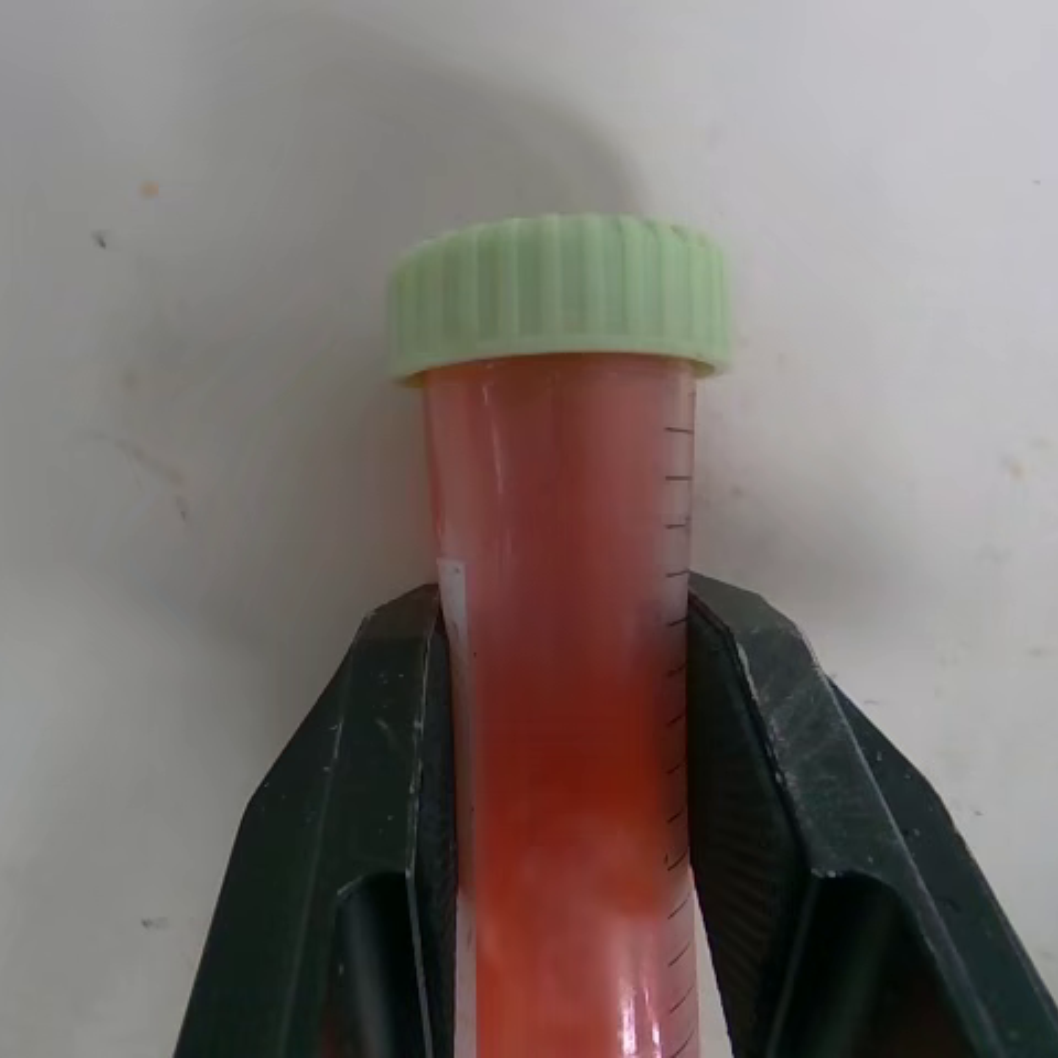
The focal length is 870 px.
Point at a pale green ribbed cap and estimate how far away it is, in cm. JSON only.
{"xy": [543, 285], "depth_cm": 7.3}
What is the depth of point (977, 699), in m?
0.11
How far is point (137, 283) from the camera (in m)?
0.10
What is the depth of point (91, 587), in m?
0.10
